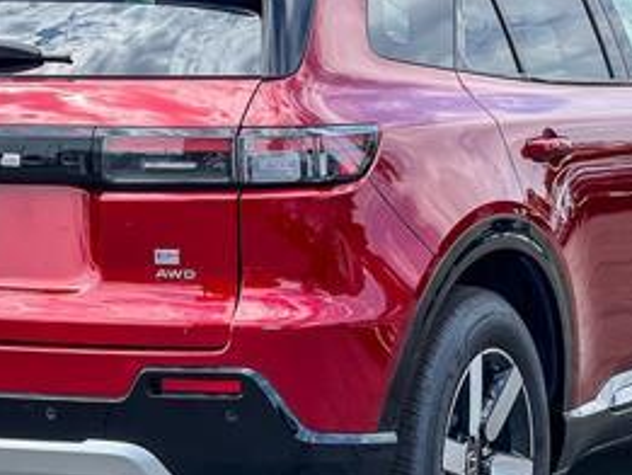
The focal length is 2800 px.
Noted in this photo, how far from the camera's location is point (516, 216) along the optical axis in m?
6.51

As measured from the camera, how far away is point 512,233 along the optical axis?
21.3 ft

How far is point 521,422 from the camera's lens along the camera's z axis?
21.7 feet

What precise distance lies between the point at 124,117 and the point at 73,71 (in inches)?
9.1

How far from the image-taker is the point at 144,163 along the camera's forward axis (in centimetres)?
584

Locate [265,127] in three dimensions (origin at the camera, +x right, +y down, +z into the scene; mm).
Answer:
(-106, -229, 5825)

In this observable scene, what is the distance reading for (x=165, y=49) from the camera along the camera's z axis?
6.02 meters

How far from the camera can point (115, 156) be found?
585 cm

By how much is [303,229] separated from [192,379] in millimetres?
389

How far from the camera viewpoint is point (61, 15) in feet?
20.3

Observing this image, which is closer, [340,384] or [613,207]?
[340,384]

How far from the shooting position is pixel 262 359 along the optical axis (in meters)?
5.79

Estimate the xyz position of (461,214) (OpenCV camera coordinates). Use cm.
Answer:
(32, -5, 623)

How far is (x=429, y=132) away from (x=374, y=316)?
1.67 feet

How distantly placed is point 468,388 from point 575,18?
133 cm

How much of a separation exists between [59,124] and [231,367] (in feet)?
2.07

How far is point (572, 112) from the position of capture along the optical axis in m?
6.94

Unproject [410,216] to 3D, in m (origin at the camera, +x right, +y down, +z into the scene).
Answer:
(0.20, -0.04, 6.06)

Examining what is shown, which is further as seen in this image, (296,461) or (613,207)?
(613,207)

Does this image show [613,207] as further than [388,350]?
Yes

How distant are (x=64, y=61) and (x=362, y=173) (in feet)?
2.28
